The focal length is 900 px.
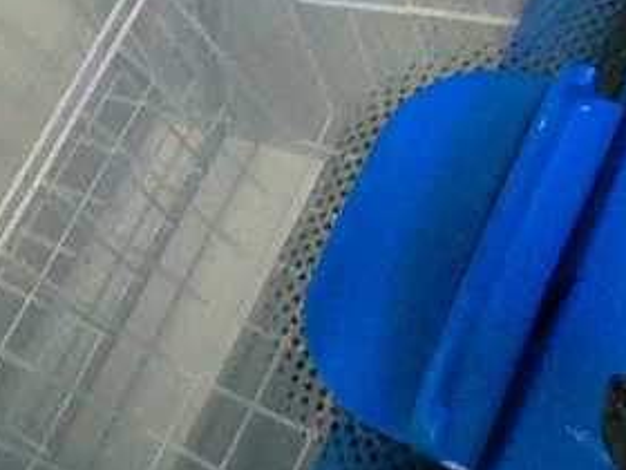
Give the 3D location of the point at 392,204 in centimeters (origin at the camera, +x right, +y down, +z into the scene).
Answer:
(1.5, -0.6, 18.5)

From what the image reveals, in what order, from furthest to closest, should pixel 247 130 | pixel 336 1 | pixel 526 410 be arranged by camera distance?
1. pixel 247 130
2. pixel 336 1
3. pixel 526 410

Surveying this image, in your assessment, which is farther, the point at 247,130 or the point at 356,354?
the point at 247,130

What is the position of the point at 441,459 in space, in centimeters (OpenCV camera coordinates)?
(2.2, 3.9, 16.2)

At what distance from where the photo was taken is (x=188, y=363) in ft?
1.979

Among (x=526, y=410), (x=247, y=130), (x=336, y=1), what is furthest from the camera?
(x=247, y=130)

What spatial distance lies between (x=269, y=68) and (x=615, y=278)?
0.441 metres

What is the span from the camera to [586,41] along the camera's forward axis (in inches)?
8.14

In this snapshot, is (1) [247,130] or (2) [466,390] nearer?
(2) [466,390]

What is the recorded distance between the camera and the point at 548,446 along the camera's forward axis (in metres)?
0.158

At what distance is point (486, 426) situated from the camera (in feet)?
0.535

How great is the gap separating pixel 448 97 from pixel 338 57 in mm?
355

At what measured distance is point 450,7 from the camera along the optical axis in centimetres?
46.2

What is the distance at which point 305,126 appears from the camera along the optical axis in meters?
0.641

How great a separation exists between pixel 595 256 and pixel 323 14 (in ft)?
1.184

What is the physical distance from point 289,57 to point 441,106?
15.07 inches

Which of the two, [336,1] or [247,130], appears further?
[247,130]

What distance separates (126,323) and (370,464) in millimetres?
478

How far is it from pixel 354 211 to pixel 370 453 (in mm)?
48

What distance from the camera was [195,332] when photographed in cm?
61.3

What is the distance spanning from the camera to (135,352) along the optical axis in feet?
2.034

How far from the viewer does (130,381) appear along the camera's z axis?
1.997ft

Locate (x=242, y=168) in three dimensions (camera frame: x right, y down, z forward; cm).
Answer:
(-5.3, -4.9, 66.2)
